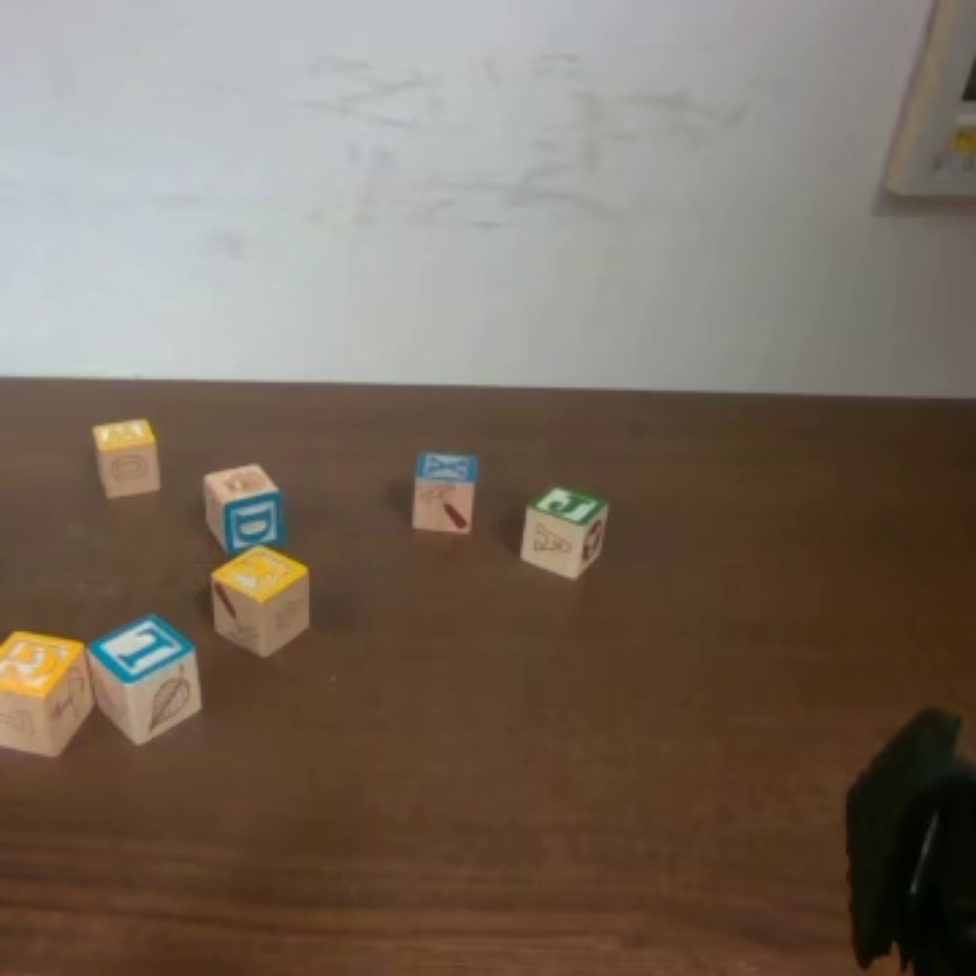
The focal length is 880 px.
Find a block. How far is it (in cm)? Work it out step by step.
Location: (28, 681)
Edge pixels: (32, 635), (32, 752)
Span in pixels = 752 - 635 = 117 px
Real span ≈ 4.3 cm
Depth = focal length × real span / span in pixels = 880 × 4.3 / 117 = 32.3 cm
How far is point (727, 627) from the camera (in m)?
0.404
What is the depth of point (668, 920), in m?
0.272
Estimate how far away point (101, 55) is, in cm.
54.1
